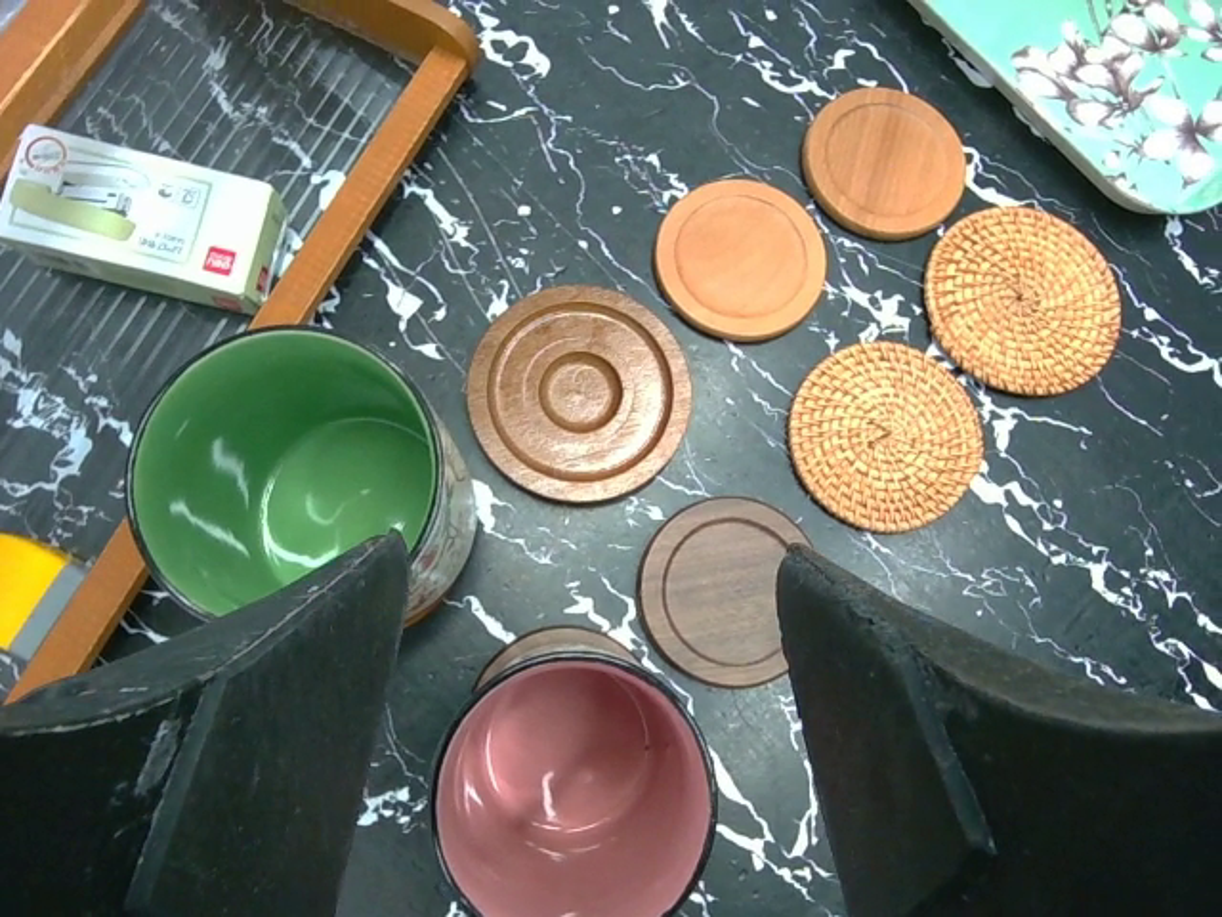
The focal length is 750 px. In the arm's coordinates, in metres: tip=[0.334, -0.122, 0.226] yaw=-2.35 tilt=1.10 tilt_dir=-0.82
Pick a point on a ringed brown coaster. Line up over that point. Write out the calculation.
Ringed brown coaster: at (884, 428)
Spot straight below the gripper: (560, 603)
Error right in the picture ≈ 0.161 m
Error up in the picture ≈ 0.087 m
Picture right, in the arm's axes = (cos(yaw), sin(yaw)) = (cos(-2.35), sin(-2.35)) = (-0.703, -0.711)
Picture up, in the arm's axes = (-sin(yaw), cos(yaw)) = (0.711, -0.703)
Move = error right × picture right + error up × picture up = 0.161 × (-0.703, -0.711) + 0.087 × (0.711, -0.703) = (-0.051, -0.176) m
New position = tip + move = (0.334, -0.122) + (-0.051, -0.176) = (0.283, -0.298) m
Distance to move = √((-0.051)² + (-0.176)²) = 0.183 m
Already lined up (within 0.02 m)? 0.183 ≥ 0.02, so no
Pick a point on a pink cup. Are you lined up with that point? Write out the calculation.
Pink cup: at (575, 791)
Spot straight below the gripper: (560, 603)
Error right in the picture ≈ 0.008 m
Error up in the picture ≈ -0.082 m
Picture right, in the arm's axes = (cos(yaw), sin(yaw)) = (cos(-2.35), sin(-2.35)) = (-0.703, -0.711)
Picture up, in the arm's axes = (-sin(yaw), cos(yaw)) = (0.711, -0.703)
Move = error right × picture right + error up × picture up = 0.008 × (-0.703, -0.711) + (-0.082) × (0.711, -0.703) = (-0.064, 0.052) m
New position = tip + move = (0.334, -0.122) + (-0.064, 0.052) = (0.270, -0.070) m
Distance to move = √((-0.064)² + 0.052²) = 0.082 m
Lined up (within 0.02 m)? 0.082 ≥ 0.02, so no
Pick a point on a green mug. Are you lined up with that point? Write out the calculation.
Green mug: at (287, 447)
Spot straight below the gripper: (560, 603)
Error right in the picture ≈ -0.123 m
Error up in the picture ≈ 0.067 m
Picture right, in the arm's axes = (cos(yaw), sin(yaw)) = (cos(-2.35), sin(-2.35)) = (-0.703, -0.711)
Picture up, in the arm's axes = (-sin(yaw), cos(yaw)) = (0.711, -0.703)
Move = error right × picture right + error up × picture up = -0.123 × (-0.703, -0.711) + 0.067 × (0.711, -0.703) = (0.134, 0.040) m
New position = tip + move = (0.334, -0.122) + (0.134, 0.040) = (0.468, -0.082) m
Distance to move = √(0.134² + 0.040²) = 0.140 m
Lined up (within 0.02 m)? 0.140 ≥ 0.02, so no
